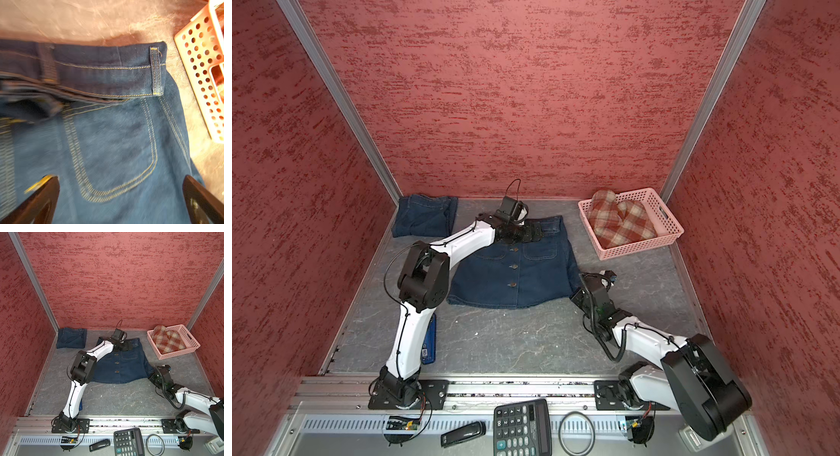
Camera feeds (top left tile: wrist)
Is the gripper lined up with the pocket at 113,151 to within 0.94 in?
No.

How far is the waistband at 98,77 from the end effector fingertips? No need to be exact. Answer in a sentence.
The distance separating the waistband at 98,77 from the fingertips is 12 cm.

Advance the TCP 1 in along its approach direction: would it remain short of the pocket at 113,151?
Yes.

